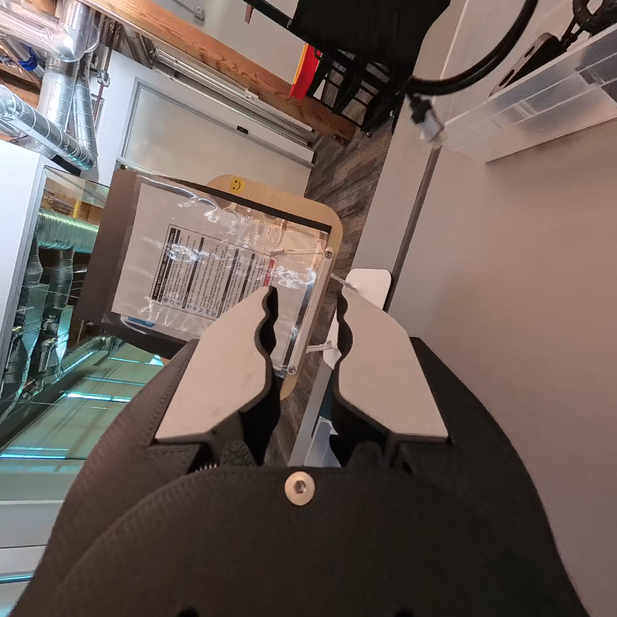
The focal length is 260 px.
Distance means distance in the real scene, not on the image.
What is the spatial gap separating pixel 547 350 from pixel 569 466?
3.68 inches

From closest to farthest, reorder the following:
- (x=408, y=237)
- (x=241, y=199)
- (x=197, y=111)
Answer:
(x=241, y=199) → (x=408, y=237) → (x=197, y=111)

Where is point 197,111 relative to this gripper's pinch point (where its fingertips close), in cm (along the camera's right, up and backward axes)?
(-147.1, 258.7, -327.7)

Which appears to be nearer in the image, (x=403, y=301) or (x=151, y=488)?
(x=151, y=488)

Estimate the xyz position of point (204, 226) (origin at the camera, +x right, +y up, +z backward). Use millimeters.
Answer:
(-163, 129, -408)

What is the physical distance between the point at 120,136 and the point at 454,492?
4395mm

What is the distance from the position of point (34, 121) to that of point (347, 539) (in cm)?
328.5

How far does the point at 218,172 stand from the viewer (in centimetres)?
362.0

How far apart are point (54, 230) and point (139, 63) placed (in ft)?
7.854

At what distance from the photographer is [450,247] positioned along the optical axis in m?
0.367

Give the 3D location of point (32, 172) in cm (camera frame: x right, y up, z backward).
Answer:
(-211.5, 104.4, -198.2)

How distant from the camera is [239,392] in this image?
0.073m

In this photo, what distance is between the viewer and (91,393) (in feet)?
15.460

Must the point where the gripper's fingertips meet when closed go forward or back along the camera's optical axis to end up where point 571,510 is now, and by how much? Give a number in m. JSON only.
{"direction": "forward", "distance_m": 0.055}

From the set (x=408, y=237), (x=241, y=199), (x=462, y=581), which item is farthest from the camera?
(x=408, y=237)

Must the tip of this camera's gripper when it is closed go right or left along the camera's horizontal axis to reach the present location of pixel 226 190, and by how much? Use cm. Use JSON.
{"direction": "left", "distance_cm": 13.1}

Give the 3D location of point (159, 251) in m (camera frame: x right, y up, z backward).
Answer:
(-0.234, 0.090, -0.408)

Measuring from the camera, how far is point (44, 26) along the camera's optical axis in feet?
6.671

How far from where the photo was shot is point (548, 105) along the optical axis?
236 millimetres

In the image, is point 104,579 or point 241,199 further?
point 241,199

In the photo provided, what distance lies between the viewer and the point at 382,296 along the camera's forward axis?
47.3 cm

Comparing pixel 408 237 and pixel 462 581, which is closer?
pixel 462 581

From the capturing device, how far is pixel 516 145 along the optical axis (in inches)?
11.88

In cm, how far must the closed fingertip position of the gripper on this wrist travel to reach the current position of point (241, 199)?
32.9

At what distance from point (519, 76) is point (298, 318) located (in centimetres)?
38.0

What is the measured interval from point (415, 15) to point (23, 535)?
13.613 feet

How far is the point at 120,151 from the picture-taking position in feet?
10.357
